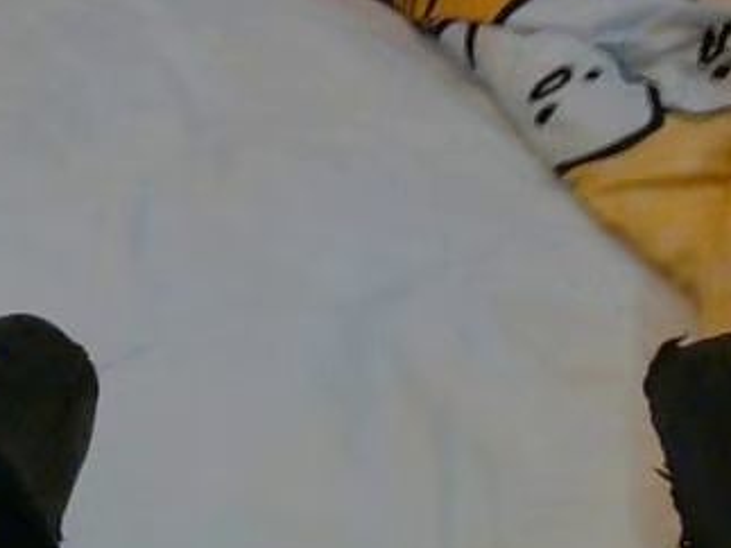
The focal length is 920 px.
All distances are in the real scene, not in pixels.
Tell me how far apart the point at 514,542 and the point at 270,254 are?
13.7 cm

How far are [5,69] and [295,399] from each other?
0.777 ft

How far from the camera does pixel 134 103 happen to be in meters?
0.409

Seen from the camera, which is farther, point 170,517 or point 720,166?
point 720,166

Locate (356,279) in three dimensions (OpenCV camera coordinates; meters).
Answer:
(-0.004, 0.002, 0.335)

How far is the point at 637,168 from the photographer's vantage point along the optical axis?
37.2cm

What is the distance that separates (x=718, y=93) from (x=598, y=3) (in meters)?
0.072

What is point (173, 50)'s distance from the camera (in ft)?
1.463

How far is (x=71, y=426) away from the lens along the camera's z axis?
0.092 m

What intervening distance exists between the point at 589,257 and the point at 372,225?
0.271 feet

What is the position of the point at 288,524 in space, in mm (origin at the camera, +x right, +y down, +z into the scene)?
(-22, 71, 259)

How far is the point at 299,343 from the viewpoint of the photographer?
1.011 ft

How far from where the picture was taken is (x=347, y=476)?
0.272m

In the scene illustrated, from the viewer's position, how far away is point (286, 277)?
1.091ft

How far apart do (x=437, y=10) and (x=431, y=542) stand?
288 millimetres

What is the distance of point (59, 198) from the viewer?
35.3cm

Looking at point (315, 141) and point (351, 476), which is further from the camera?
point (315, 141)

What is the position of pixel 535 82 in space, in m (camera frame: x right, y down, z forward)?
(0.074, -0.084, 0.413)

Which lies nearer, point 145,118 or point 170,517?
point 170,517

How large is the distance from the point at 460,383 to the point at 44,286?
0.148 metres

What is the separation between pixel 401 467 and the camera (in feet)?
0.906
